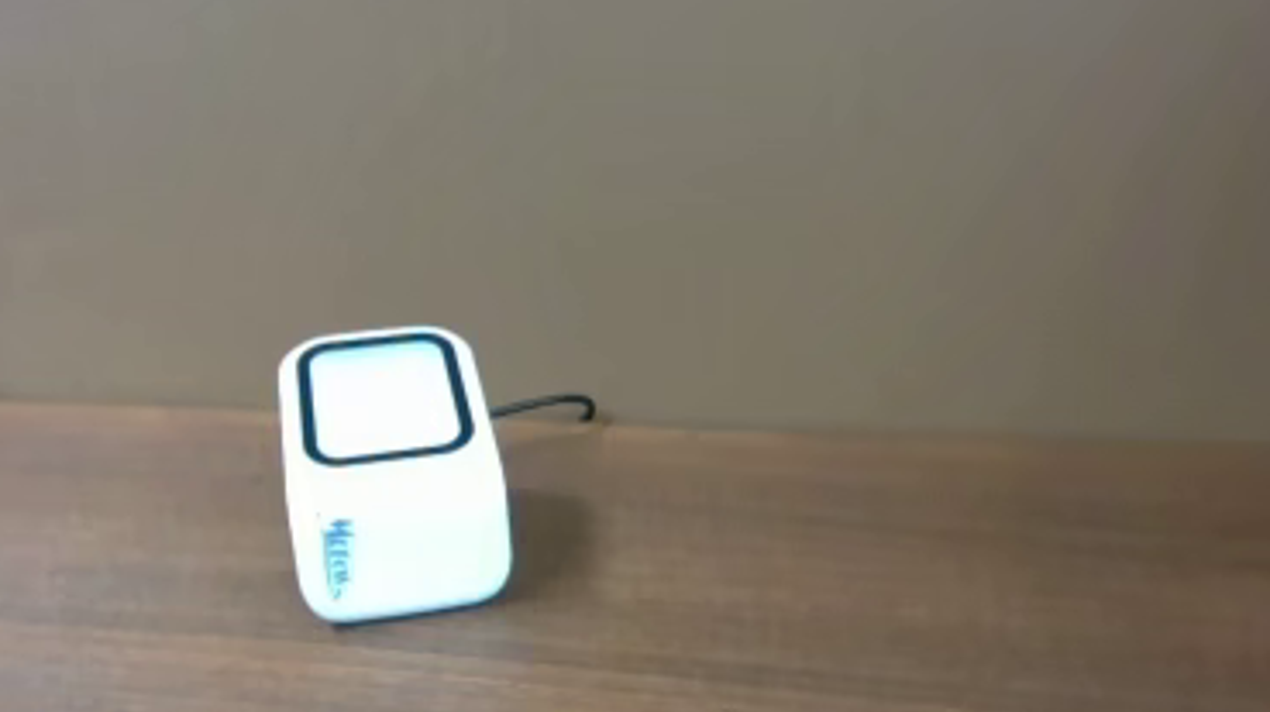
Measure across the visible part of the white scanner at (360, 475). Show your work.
True size ≈ 8.7 cm
Opposite edges: (288, 485), (496, 459)
Apparent size = √((496 − 288)² + (485 − 459)²) = 210 px
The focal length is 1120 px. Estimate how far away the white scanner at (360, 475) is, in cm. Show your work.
Depth = focal length × true size / apparent size = 1120 × 8.7 / 210 = 46.4 cm
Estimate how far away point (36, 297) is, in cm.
68.9
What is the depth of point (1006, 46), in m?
0.534
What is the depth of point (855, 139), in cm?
56.6
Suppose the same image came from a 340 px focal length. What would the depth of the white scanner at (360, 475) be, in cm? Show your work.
Depth = focal length × true size / apparent size = 340 × 8.7 / 210 = 14.1 cm
